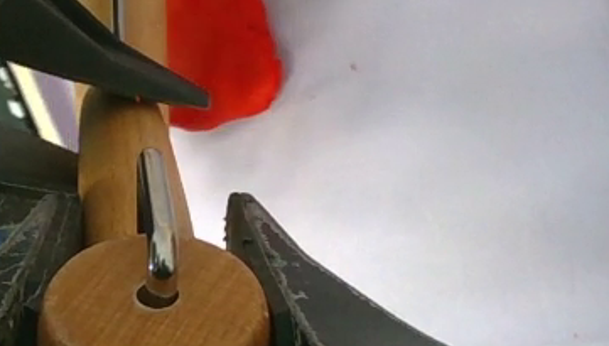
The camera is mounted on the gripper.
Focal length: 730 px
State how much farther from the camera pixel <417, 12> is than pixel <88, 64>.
by 6.9 centimetres
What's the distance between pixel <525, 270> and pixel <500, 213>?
The distance is about 1.8 centimetres.
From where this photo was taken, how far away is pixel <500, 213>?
Somewhere near 23.0 centimetres.
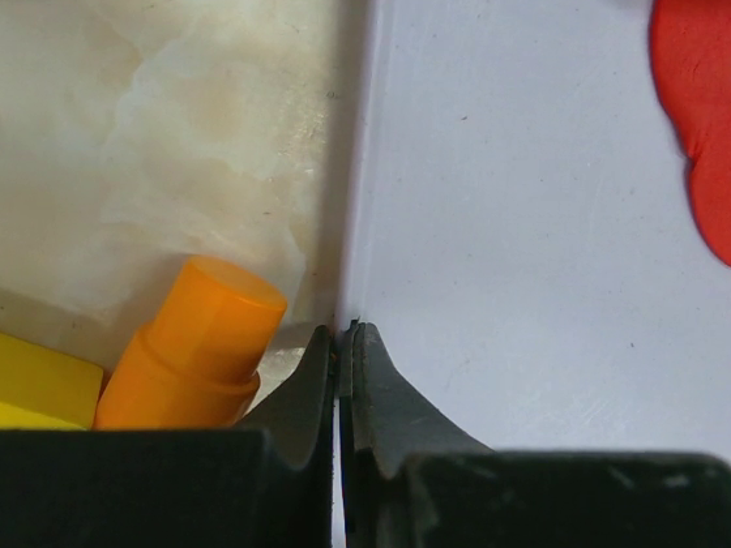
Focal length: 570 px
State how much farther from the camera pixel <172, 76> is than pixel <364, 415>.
by 3.1 centimetres
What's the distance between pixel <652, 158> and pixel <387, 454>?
The distance is about 13.3 centimetres.
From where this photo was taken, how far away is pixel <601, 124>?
Somewhere near 15.3 centimetres.
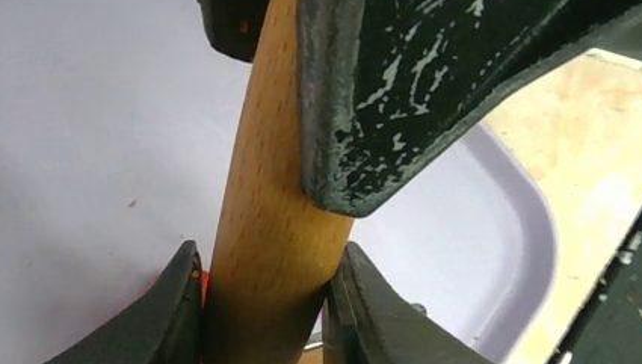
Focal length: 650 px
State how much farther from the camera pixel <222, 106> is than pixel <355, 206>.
by 12.0 centimetres
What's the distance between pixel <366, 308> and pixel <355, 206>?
The distance is about 2.0 centimetres.
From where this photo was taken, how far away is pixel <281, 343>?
Somewhere near 12.4 centimetres.
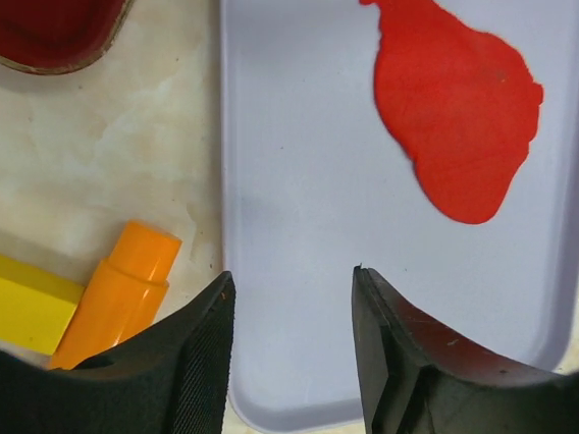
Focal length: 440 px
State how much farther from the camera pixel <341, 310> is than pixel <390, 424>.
by 13.8 centimetres
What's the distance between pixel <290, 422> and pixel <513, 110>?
The distance is about 21.7 centimetres.
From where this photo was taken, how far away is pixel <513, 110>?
Somewhere near 24.7 centimetres.
